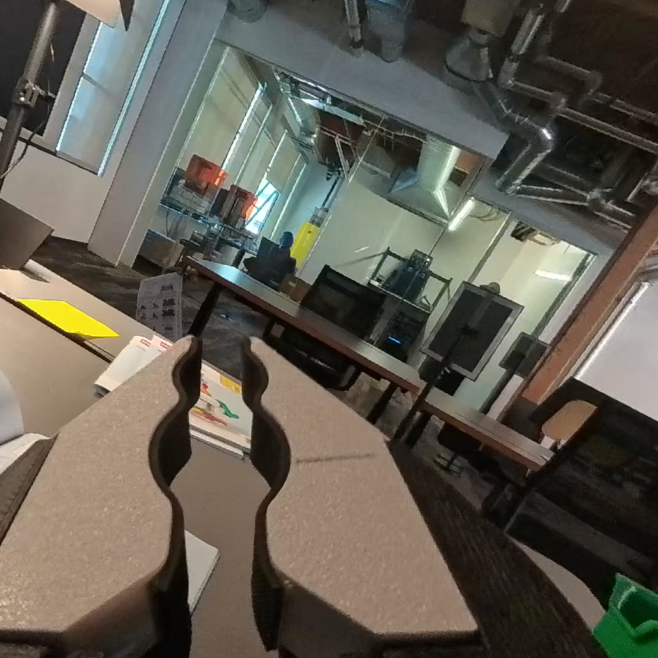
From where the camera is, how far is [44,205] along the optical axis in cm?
443.1

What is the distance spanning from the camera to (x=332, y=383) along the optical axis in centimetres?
303.4

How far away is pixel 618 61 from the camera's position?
175.72 inches

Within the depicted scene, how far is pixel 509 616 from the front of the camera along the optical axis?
0.068 meters

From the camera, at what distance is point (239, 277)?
2814mm

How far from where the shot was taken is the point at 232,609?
22.1 cm

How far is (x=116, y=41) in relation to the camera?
4595mm

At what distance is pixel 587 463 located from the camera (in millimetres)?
1842

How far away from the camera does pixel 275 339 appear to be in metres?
3.103
